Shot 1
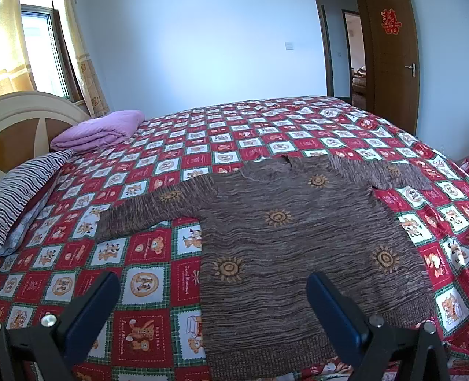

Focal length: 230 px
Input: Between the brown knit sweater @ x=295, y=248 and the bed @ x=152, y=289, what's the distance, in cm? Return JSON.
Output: {"answer_cm": 24.5}
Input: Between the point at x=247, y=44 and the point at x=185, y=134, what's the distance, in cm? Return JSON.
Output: {"answer_cm": 164.6}
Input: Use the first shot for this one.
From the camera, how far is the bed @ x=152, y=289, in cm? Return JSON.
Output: {"answer_cm": 31.6}
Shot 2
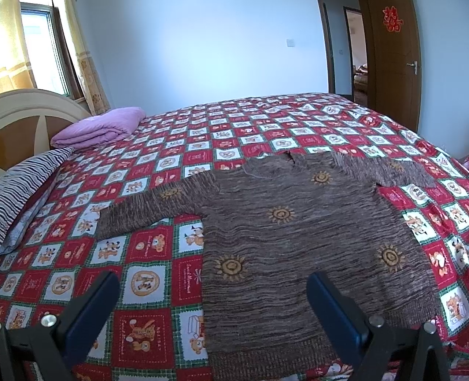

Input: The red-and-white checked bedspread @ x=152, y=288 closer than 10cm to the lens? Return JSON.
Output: {"answer": false}
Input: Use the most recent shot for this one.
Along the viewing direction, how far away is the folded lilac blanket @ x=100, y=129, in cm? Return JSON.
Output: {"answer_cm": 102.0}
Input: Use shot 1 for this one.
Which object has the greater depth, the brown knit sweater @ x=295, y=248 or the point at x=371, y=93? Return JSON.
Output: {"answer": "point at x=371, y=93"}
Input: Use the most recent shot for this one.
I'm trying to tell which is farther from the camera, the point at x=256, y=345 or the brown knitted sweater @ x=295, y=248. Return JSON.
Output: {"answer": "brown knitted sweater @ x=295, y=248"}
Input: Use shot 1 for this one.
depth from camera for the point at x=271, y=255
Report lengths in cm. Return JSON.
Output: {"answer_cm": 35.5}
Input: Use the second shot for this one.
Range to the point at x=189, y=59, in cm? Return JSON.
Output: {"answer_cm": 195.8}
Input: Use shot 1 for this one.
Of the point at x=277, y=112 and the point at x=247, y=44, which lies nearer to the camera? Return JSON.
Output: {"answer": "point at x=277, y=112"}
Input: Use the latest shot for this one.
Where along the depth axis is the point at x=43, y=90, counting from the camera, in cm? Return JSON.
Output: {"answer_cm": 91.6}
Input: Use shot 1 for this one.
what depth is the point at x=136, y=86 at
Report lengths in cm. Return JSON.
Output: {"answer_cm": 197.7}
